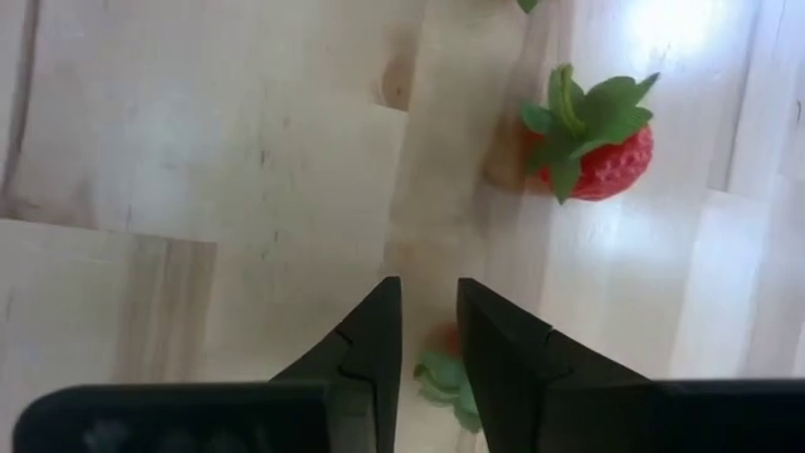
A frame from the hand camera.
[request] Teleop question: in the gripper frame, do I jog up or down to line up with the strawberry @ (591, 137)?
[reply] up
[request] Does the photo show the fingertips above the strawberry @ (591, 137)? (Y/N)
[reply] N
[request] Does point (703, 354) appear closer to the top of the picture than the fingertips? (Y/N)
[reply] N
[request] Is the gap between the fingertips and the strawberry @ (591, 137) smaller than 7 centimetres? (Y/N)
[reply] Y
